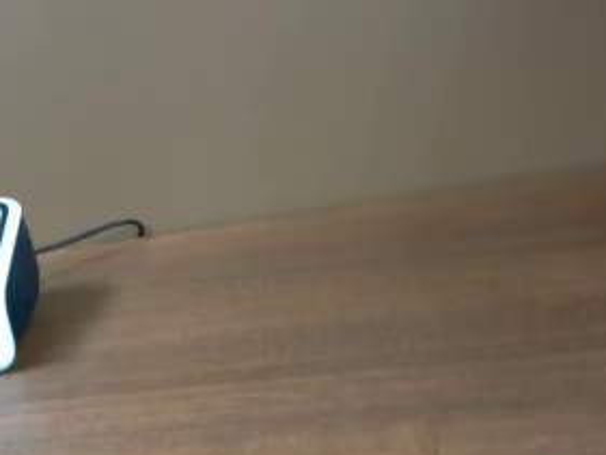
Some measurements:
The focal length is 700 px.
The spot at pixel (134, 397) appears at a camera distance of 16 inches.
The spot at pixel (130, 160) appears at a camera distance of 24 inches.
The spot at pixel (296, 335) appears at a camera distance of 18 inches.
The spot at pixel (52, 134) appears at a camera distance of 23 inches.
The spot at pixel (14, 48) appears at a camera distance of 22 inches.
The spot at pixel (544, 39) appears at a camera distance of 23 inches.
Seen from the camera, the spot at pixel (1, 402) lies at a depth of 17 inches.
